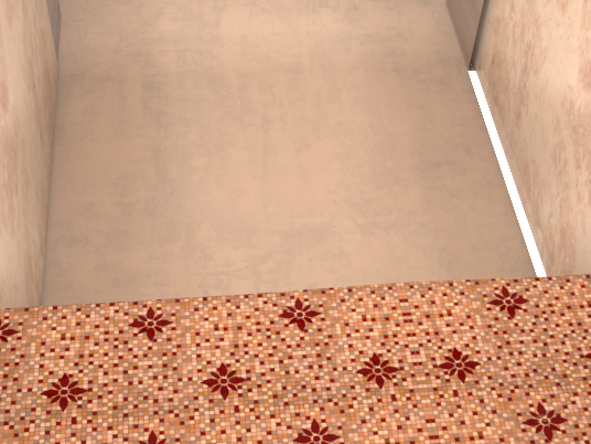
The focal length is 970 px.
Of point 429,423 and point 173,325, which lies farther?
point 173,325

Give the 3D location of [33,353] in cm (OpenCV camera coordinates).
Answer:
(-96, 48, 355)

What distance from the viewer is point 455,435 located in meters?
3.39

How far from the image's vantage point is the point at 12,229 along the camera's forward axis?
642cm

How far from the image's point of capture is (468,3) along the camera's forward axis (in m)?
9.38

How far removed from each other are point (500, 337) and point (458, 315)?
181 mm

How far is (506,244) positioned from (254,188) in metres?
2.17

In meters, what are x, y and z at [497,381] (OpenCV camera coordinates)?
(0.75, 0.59, 3.55)

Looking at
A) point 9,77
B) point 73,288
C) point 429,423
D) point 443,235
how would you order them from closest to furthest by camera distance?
point 429,423 → point 9,77 → point 73,288 → point 443,235

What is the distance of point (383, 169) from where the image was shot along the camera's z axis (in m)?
8.52

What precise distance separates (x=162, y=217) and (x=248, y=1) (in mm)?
3065

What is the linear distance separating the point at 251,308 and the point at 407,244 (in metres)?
4.36

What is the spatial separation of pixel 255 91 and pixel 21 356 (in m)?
5.89

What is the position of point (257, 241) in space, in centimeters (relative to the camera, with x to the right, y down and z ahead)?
(-31, 16, 790)

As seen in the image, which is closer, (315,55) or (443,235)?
(443,235)

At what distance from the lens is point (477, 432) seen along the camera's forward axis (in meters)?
3.40

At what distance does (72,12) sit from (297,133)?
2.78 metres

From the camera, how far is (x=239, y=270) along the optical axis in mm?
7697

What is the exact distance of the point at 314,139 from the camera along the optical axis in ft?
28.7

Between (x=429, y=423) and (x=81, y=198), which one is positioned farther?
(x=81, y=198)

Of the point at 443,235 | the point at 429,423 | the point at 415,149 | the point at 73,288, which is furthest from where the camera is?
the point at 415,149

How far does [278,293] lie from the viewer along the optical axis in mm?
3784

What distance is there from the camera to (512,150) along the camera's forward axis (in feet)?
27.9
